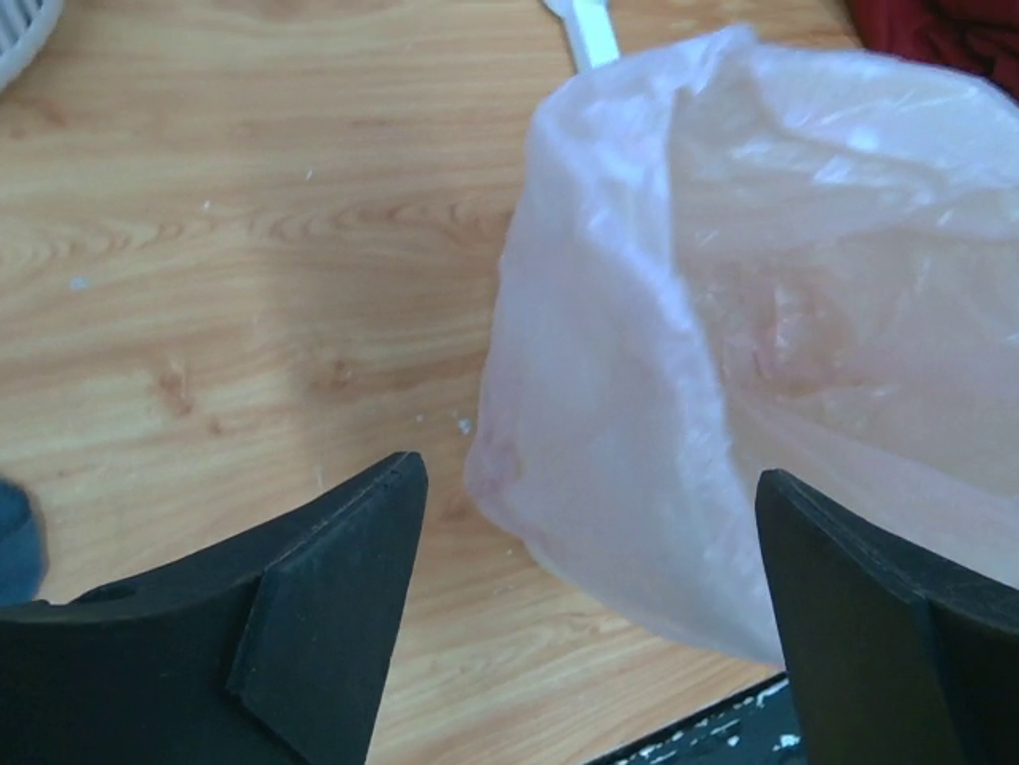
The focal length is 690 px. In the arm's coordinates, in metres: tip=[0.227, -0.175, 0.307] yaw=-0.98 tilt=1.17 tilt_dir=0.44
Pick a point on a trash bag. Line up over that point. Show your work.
Trash bag: pixel (806, 271)
Spot straight below the gripper: (425, 539)
Error right in the picture: about 0.163 m
Error up in the picture: about 0.136 m
Picture right, in the arm's axes = (cos(yaw), sin(yaw)) = (cos(-0.98), sin(-0.98)) = (0.557, -0.830)
Picture up, in the arm's axes = (-sin(yaw), cos(yaw)) = (0.830, 0.557)
Move = error right * picture right + error up * picture up = 0.163 * (0.557, -0.830) + 0.136 * (0.830, 0.557) = (0.204, -0.060) m
Target = tip + move = (0.227, -0.175) + (0.204, -0.060) = (0.431, -0.235) m
Length of the move = sqrt(0.204^2 + (-0.060)^2) = 0.213 m
Lined up before the move (within 0.02 m)? 0.213 >= 0.02, so no
